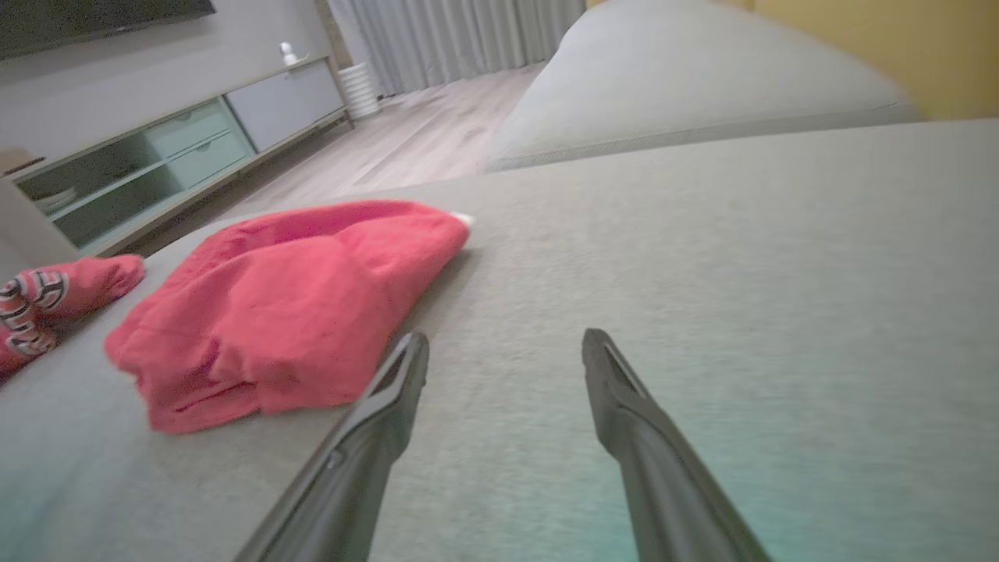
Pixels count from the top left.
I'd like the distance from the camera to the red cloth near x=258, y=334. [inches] 6.4
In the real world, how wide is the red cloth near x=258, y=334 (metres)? 0.167
